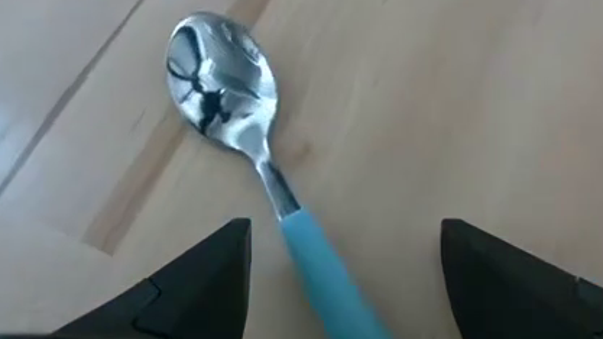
<question>depth of the shiny bowl at [217, 80]
I need it in millimetres. No need to be exact. Tell me briefly.</question>
<answer>Around 129mm.</answer>
<question>depth of the light-blue handle at [343, 325]
I need it in millimetres. No need to be exact. Tell me briefly.</question>
<answer>Around 105mm.</answer>
<question>depth of pixel [417, 335]
I need it in millimetres. No need to be exact. Tell me briefly.</question>
<answer>Around 104mm.</answer>
<question>depth of pixel [394, 49]
I need it in millimetres. No need to be exact. Tell me briefly.</question>
<answer>Around 136mm.</answer>
<question>depth of pixel [178, 136]
I need it in millimetres. No need to be exact. Tell me briefly.</question>
<answer>Around 135mm.</answer>
<question>depth of pixel [67, 215]
I need it in millimetres. No need to be exact. Tell me briefly.</question>
<answer>Around 130mm.</answer>
<question>Say the depth of pixel [172, 48]. I need it in millimetres. No need to be exact. Tell me briefly.</question>
<answer>Around 136mm.</answer>
<question>Figure out whether pixel [208, 180] or pixel [447, 310] is nearer the camera. Answer in a sentence.</question>
<answer>Pixel [447, 310] is nearer.</answer>
